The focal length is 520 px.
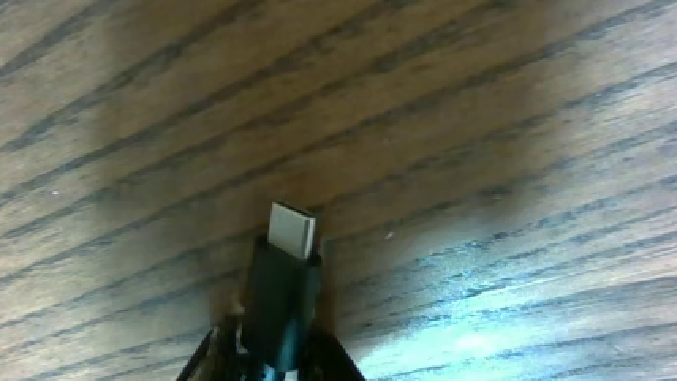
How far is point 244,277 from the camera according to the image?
9.1cm

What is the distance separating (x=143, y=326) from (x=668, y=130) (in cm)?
9.3

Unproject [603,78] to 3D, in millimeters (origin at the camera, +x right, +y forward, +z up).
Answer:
(36, 74, 16)

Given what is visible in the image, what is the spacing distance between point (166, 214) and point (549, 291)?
0.215ft

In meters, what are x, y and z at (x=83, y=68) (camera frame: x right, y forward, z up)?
(-0.040, 0.076, 0.019)

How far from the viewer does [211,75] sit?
7.5cm

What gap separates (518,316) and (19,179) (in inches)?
3.53

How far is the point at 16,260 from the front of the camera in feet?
0.301

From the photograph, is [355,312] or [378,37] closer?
[378,37]

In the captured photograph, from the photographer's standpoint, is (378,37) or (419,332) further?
(419,332)

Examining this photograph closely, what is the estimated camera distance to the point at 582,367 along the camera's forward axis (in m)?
0.096

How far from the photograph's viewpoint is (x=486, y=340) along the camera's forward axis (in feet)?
0.309

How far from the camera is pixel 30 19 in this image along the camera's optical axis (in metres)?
0.073

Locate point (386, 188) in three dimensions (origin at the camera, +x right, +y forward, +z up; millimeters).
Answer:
(7, 82, 0)

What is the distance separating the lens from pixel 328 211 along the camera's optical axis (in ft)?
0.277

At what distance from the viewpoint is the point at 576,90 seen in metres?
0.075

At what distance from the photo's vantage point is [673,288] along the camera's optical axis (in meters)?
0.088

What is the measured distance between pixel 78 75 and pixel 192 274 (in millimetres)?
39

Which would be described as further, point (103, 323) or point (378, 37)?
point (103, 323)

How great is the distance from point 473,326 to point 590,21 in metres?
0.052
